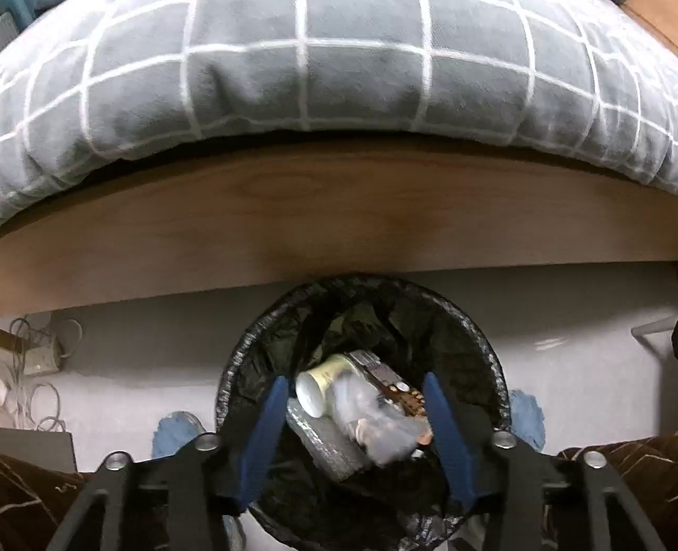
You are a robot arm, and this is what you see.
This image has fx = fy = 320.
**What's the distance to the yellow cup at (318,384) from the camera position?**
It's about 0.407 m away.

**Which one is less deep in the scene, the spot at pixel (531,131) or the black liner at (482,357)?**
the spot at pixel (531,131)

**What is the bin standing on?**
The bin is standing on a pale floor beside a wooden-edged bed.

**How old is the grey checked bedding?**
Can't tell from the photo.

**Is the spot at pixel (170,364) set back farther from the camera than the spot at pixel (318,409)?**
yes

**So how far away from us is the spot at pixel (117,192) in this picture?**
Roughly 0.165 m from the viewpoint.

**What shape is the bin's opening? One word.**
Round

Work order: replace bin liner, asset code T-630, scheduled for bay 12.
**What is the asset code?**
The asset code is T-630.

